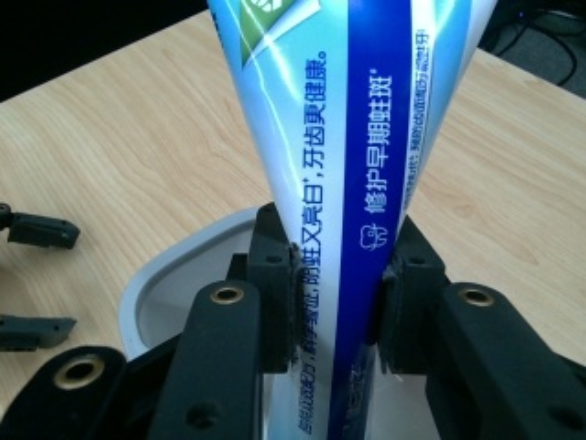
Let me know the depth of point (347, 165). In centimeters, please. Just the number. 6.9
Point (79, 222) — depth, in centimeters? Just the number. 30.0
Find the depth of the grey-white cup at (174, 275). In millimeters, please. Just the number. 153
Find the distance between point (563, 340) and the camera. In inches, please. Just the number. 9.1
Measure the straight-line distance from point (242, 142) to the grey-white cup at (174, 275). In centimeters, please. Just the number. 20.2
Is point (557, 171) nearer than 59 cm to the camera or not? Yes
